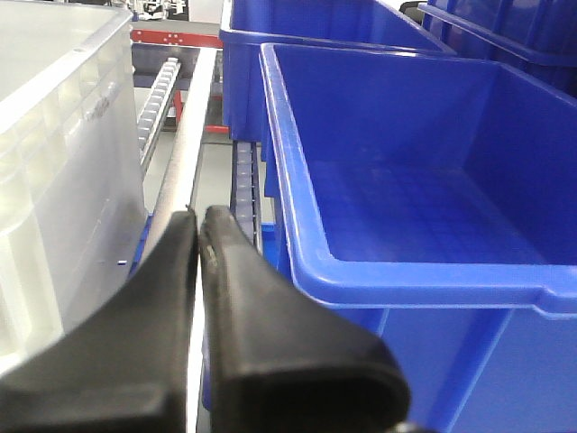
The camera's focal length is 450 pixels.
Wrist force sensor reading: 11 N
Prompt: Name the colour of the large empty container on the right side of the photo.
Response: Blue

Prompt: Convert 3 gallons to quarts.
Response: 12 quarts

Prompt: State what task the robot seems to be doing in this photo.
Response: Possibly moving items between bins

Prompt: How far is pixel (317, 336) from where the picture was taken? (Unit: inches) Leave out the unit.
Response: 2.4

Prompt: Along the viewing direction, how far away is pixel (183, 298)? (Unit: inches) Leave out the unit.
Response: 3.1

Prompt: Work out how far the blue bin seen at (406, 207) is from the camera's viewpoint. (Unit: inches) Leave out the unit.
Response: 22.3

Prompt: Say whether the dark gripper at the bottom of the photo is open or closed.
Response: It looks closed

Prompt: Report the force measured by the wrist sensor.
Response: 11 N

